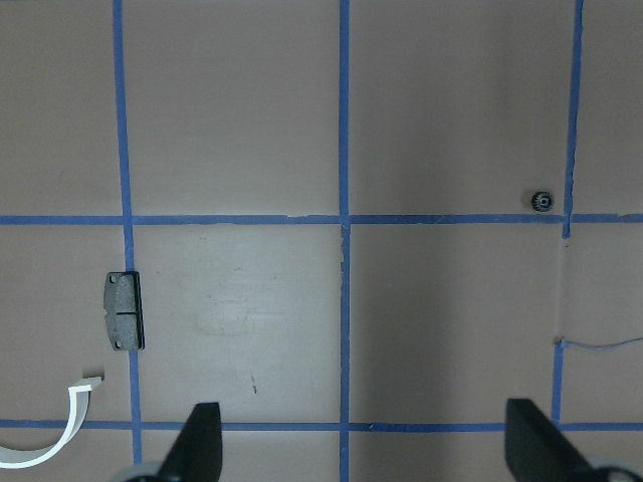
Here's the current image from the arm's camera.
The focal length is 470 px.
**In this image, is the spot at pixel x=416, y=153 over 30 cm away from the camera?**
yes

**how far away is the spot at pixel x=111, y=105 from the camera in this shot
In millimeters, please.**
500 mm

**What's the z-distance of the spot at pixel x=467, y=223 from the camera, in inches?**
20.0 in

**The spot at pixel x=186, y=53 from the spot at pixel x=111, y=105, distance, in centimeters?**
9.9 cm

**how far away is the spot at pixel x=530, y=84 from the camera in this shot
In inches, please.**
19.4 in

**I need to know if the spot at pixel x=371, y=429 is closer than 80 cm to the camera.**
yes

